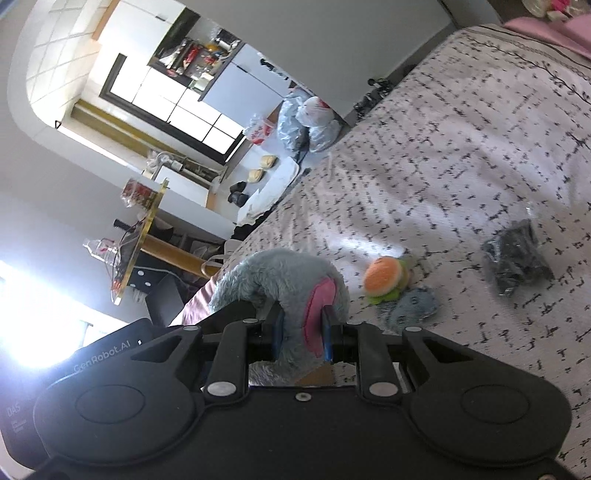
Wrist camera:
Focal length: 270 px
the point at (454, 188) z-depth	29.3 cm
camera depth of the point at (342, 24)	100.9 cm
straight-line distance the point at (180, 140) to the point at (243, 238)	214.5 cm
measured depth of the point at (180, 140)	286.2 cm
